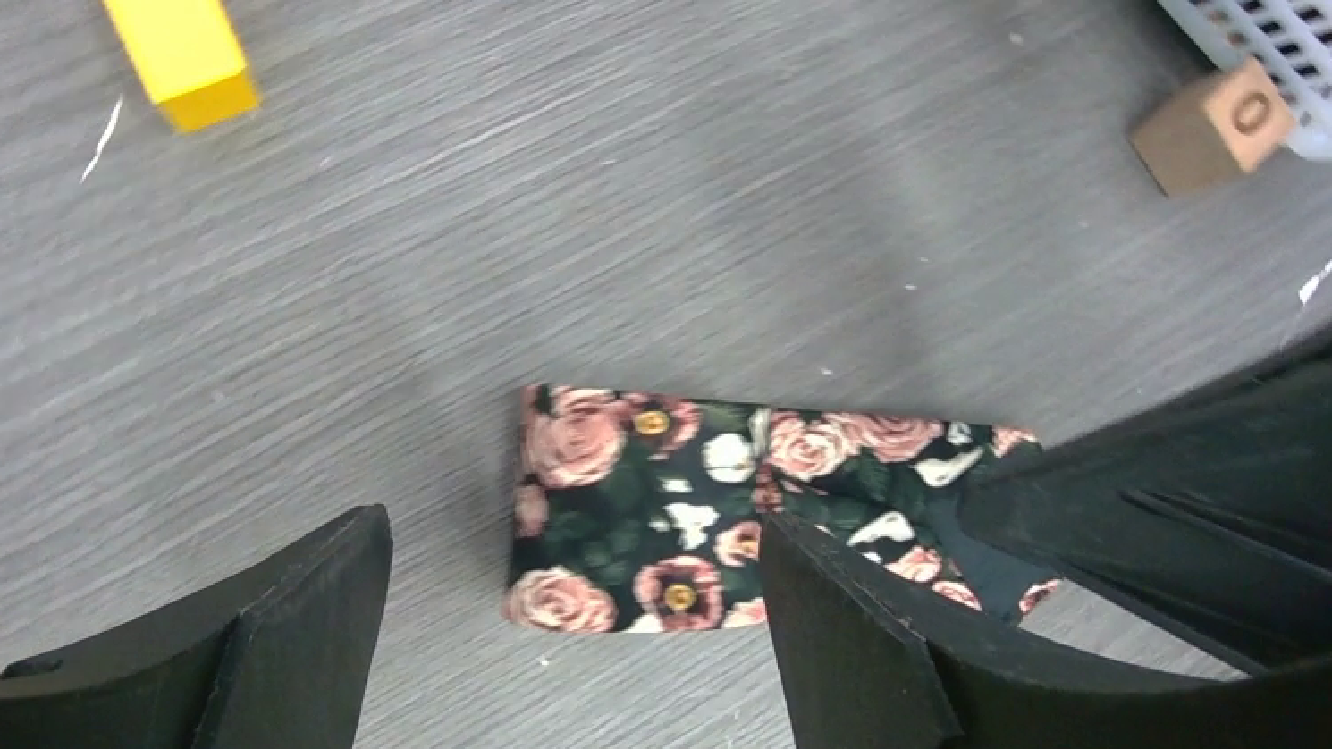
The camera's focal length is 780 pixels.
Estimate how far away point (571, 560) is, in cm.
20.1
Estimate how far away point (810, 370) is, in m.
0.265
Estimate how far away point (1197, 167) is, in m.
0.278
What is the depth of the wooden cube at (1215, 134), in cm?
28.3
